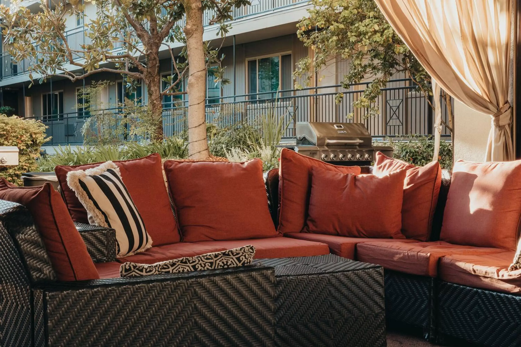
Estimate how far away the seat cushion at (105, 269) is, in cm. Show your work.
Edge pixels: (95, 266), (120, 264)
Real span ≈ 11.4 cm
Span in the image = √((120 − 95)² + (266 − 264)²) = 25 px
Focal length ≈ 540 px
Depth = focal length × real span ÷ span in the image = 540 × 11.4 ÷ 25 = 246.2 cm
